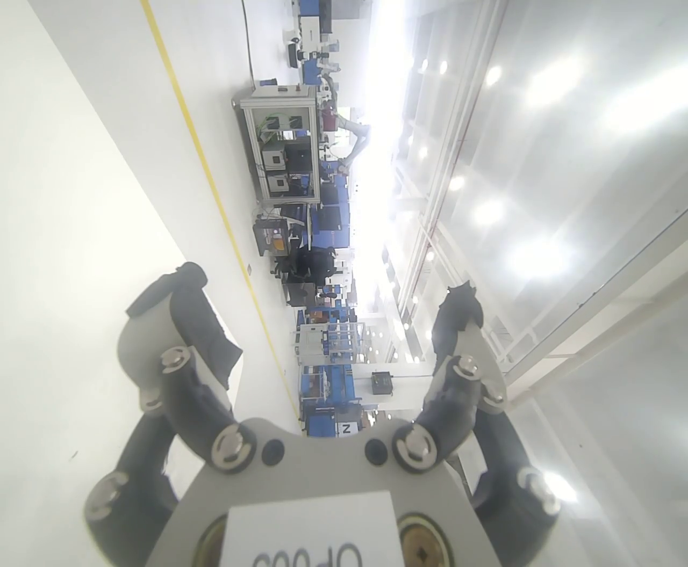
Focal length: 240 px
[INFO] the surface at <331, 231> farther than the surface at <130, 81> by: 2.3 metres
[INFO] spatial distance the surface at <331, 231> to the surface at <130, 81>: 2.5 metres
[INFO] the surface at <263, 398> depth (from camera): 3.3 metres
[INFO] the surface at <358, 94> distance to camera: 4.8 metres
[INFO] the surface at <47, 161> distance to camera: 0.3 metres
